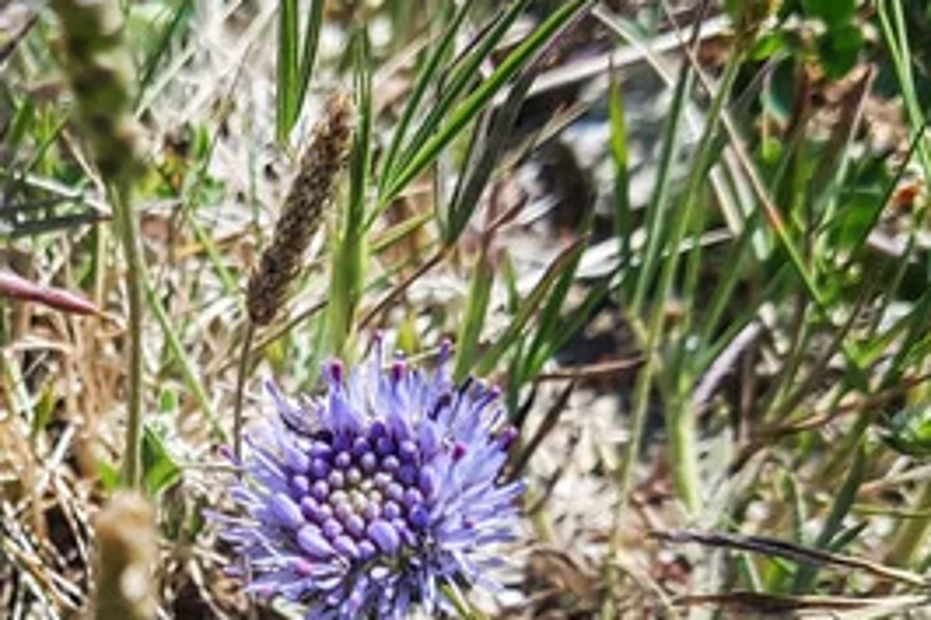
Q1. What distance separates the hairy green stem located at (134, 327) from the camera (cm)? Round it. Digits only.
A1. 21

